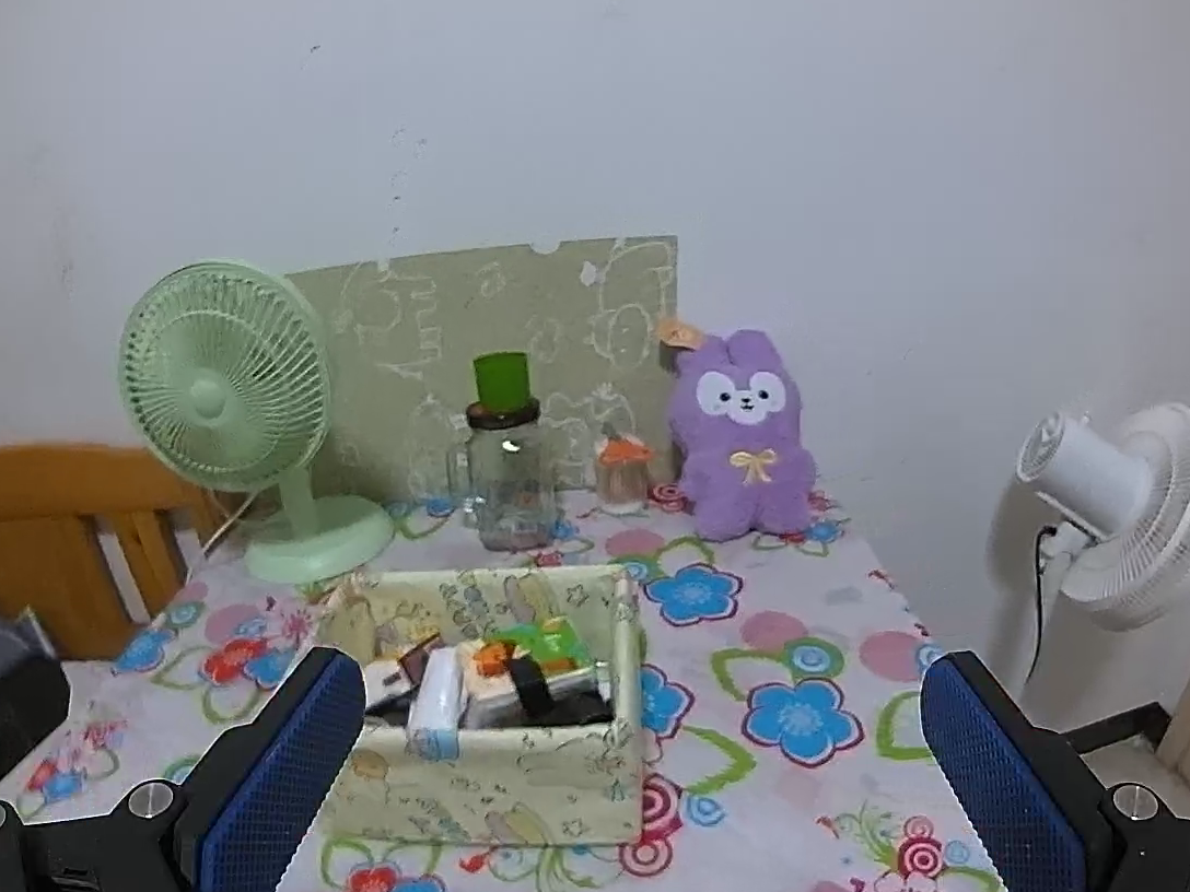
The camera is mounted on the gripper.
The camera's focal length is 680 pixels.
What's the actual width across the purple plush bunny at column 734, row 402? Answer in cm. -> ~12.0 centimeters.
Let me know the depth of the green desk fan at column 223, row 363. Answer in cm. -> ~47.2 centimeters.
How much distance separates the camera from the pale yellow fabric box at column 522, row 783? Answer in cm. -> ~30.5 centimeters.
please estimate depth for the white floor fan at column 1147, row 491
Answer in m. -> ~0.616 meters.
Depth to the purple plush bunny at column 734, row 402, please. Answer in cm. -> ~65.9 centimeters.
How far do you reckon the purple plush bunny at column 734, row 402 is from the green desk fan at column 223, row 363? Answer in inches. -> ~18.6 inches.
